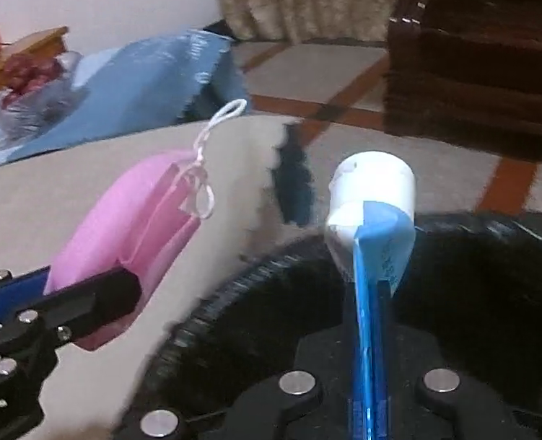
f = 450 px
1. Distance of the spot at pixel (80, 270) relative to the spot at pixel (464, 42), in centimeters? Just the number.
114.9
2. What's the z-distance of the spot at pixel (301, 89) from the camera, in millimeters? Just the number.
1830
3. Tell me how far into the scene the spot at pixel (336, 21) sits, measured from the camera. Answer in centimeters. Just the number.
215.4
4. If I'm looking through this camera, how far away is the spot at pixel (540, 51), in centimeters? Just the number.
89.8
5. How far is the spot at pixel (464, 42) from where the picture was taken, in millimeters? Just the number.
1023
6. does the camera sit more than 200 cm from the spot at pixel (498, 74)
no
